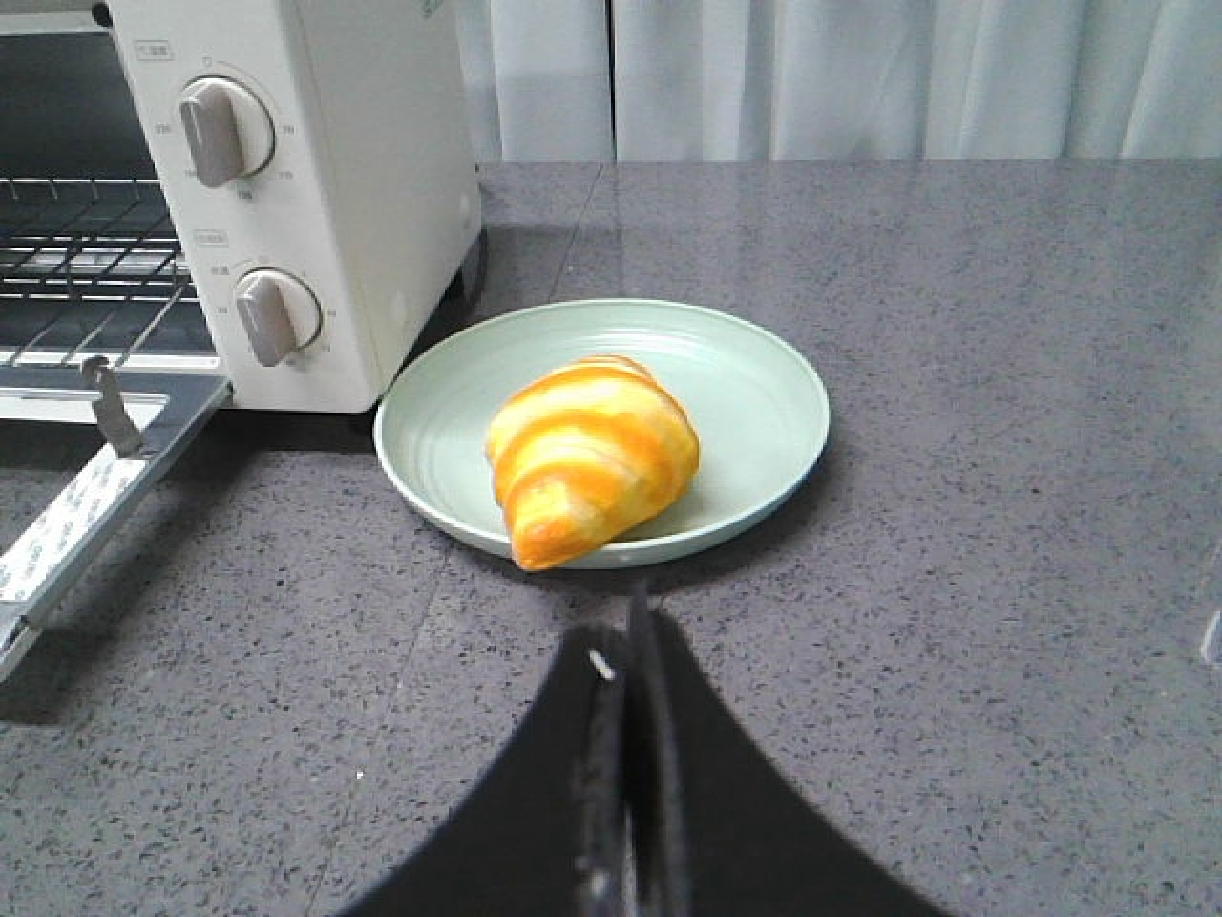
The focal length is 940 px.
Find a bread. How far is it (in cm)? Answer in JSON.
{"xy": [592, 449], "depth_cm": 32.8}
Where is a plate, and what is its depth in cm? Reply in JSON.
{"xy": [753, 396], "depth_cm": 44.0}
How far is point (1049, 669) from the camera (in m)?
0.31
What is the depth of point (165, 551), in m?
0.38
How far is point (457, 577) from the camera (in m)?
0.36
